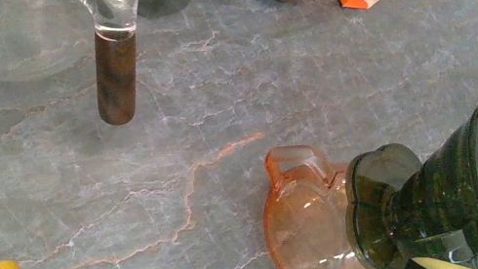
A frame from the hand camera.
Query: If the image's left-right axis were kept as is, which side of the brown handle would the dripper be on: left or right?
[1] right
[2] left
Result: [1] right
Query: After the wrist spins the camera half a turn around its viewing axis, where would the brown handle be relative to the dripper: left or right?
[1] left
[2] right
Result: [2] right
